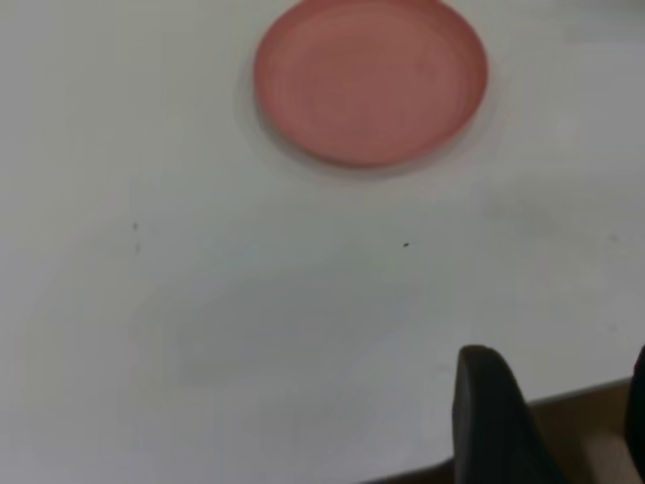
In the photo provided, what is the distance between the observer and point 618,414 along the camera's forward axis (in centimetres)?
42.3

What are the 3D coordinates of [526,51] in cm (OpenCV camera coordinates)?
(17.6, -17.7, 55.8)

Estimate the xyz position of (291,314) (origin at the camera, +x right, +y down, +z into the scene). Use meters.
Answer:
(-0.028, 0.048, 0.452)

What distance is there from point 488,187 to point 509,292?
0.301ft

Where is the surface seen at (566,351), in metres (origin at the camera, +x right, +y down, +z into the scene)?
(0.166, 0.072, 0.436)

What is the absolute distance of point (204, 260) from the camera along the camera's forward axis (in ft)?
1.55

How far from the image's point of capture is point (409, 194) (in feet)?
1.62

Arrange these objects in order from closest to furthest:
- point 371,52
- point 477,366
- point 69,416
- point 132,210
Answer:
point 477,366
point 69,416
point 132,210
point 371,52

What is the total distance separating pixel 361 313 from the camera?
45.1cm

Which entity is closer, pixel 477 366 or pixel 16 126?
pixel 477 366

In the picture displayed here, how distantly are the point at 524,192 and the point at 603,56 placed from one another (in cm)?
16.4

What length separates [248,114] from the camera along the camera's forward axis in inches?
21.04

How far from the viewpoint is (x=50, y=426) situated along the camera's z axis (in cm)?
42.1

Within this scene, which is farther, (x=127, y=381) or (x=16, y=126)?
(x=16, y=126)

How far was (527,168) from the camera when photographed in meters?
0.50

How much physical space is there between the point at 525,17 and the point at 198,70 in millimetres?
304

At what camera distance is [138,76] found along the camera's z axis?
0.56m

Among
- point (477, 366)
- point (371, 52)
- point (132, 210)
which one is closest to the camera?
point (477, 366)

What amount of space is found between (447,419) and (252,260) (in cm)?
18.3

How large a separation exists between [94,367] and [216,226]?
0.14 m

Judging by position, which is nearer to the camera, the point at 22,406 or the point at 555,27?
the point at 22,406

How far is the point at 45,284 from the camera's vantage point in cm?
46.7

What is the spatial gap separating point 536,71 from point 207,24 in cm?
30.3
